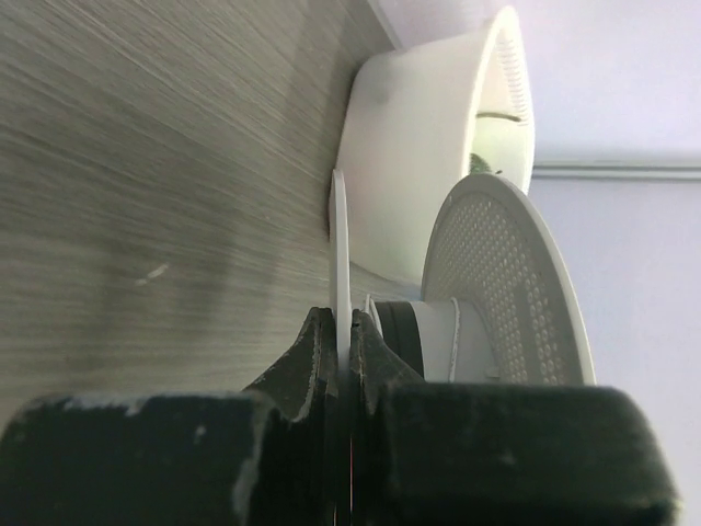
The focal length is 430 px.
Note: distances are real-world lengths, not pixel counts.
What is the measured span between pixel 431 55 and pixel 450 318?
302 millimetres

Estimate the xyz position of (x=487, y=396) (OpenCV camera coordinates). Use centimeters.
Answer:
(1.1, 1.1, 3.4)

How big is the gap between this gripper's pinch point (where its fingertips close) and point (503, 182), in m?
0.08

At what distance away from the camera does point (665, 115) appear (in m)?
0.62

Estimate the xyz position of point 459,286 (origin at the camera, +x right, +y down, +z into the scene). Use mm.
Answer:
(51, 10, 204)

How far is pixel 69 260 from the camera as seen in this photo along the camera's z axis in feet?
0.72

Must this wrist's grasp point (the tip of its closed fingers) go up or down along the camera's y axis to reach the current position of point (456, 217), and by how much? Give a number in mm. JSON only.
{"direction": "up", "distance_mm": 42}

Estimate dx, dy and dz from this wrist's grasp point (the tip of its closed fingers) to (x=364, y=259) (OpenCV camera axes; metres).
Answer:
(0.016, -0.024, 0.289)

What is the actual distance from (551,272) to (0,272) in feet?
0.75

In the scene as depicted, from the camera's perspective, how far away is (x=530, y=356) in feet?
0.47

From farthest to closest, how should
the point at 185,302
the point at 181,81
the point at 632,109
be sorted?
the point at 632,109
the point at 185,302
the point at 181,81

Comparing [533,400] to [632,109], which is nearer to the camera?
[533,400]

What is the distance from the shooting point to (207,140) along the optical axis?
0.29 meters

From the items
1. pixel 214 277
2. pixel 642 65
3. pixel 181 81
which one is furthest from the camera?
pixel 642 65

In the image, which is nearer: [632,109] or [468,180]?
[468,180]

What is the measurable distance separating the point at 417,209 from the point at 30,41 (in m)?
0.27

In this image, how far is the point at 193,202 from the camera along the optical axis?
11.16 inches

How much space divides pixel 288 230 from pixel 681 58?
1.689ft

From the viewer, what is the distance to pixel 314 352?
0.331 feet

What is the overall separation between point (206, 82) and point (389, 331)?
0.21 m

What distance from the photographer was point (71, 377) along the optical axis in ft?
0.74

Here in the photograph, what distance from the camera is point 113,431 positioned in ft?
0.11

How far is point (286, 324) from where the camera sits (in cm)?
39.1

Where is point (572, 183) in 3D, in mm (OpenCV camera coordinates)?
(435, -161, 842)

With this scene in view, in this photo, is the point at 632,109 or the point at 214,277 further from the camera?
the point at 632,109

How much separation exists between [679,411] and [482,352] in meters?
0.76

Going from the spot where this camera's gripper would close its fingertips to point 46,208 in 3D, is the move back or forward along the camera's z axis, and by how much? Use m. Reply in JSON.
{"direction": "forward", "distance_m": 0.057}
